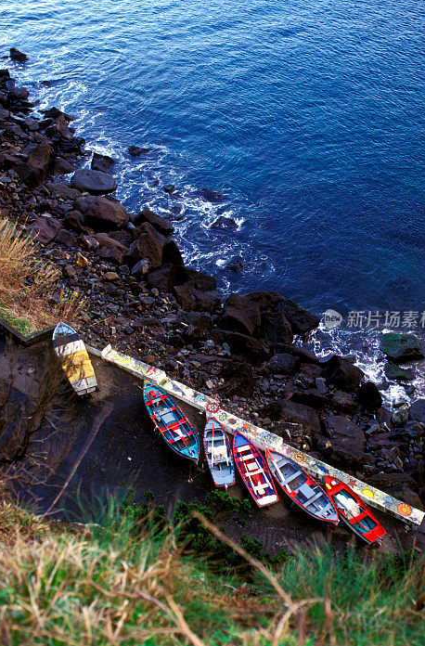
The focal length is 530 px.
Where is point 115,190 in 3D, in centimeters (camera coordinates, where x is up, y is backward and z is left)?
(829, -3324, 607)

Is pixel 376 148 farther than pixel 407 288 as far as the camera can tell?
Yes

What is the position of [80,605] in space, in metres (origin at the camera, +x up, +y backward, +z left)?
(-2.72, -5.15, 1.27)

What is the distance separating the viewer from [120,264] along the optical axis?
86.0 ft

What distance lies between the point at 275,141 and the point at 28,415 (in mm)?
29242

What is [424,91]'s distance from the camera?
41.9 m

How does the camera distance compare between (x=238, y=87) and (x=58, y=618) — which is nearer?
(x=58, y=618)

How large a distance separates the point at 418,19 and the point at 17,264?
51155 millimetres

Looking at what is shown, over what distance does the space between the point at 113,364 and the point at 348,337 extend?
1330cm

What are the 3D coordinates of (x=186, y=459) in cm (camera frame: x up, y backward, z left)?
(-392, -1523, 73)

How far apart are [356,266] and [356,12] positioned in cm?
3815

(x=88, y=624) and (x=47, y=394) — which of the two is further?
(x=47, y=394)

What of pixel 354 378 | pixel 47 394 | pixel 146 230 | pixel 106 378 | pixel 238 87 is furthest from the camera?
pixel 238 87

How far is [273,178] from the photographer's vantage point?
115 ft

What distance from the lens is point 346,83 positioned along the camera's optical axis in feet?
141

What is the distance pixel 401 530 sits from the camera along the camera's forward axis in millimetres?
14587

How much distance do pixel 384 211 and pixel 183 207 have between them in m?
12.5

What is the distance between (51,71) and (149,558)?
1919 inches

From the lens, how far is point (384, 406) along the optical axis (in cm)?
2272

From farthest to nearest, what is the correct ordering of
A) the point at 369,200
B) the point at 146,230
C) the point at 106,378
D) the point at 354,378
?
the point at 369,200
the point at 146,230
the point at 354,378
the point at 106,378

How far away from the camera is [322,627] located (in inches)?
233

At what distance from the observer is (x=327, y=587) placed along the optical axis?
526 centimetres

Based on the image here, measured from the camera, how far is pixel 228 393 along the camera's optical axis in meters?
19.5
